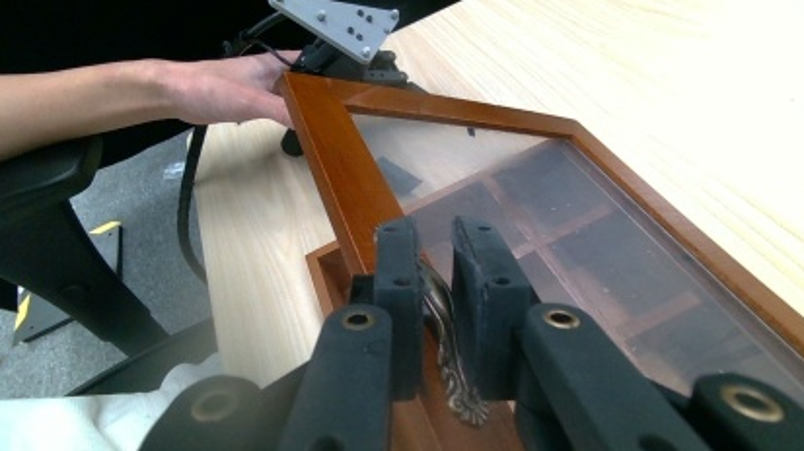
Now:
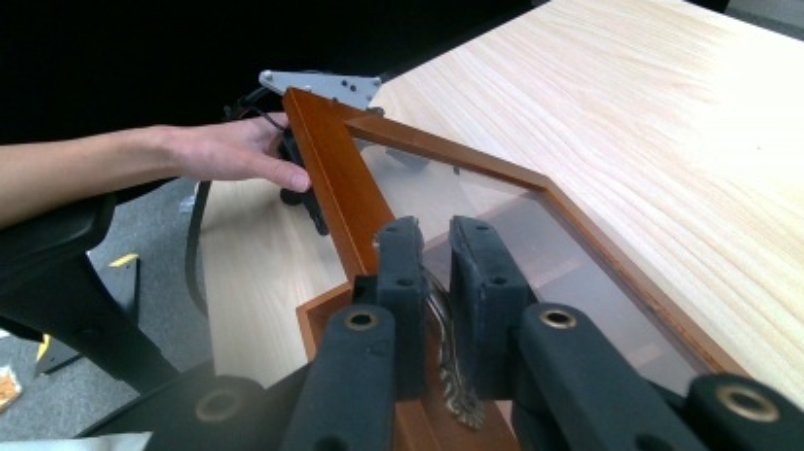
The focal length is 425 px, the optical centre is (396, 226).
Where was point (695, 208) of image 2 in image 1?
[726, 160]
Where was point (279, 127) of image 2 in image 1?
[286, 63]
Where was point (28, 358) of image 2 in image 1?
[5, 327]
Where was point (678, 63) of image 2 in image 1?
[704, 14]
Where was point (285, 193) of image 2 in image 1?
[287, 140]
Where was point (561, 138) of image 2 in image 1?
[581, 90]
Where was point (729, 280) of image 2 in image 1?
[763, 232]
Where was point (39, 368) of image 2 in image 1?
[18, 337]
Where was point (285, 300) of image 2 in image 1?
[288, 252]
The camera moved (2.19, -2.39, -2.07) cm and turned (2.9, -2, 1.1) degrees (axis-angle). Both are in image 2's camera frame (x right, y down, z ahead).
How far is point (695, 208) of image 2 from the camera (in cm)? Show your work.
Same point in image 1: (726, 160)
Lens distortion: small
Corrected for the turn = (726, 160) rotated by (-2.9, 2, -1.1) degrees = (747, 174)
Shift in x = 747 - 695 = 52 px
Pixels from centre = 747 - 396 = 351 px
Depth = (focal length * move right - pixels from centre * move ahead) / shift = (425 * 2.19 - 351 * (-2.07)) / 52 = (930.75 - (-726.57)) / 52 = 1657.32 / 52 = 31.9 cm
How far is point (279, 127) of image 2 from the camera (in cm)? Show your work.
Same point in image 1: (286, 63)
Lens distortion: small
Corrected for the turn = (286, 63) rotated by (-2.9, 2, -1.1) degrees = (301, 90)
Shift in y = 90 - 127 = -37 px
Pixels from centre = 90 - 226 = -136 px
Depth = (focal length * move down - pixels from centre * move ahead) / shift = (425 * (-2.39) - (-136) * (-2.07)) / (-37) = (-1015.75 - 281.52) / (-37) = -1297.27 / (-37) = 35.1 cm
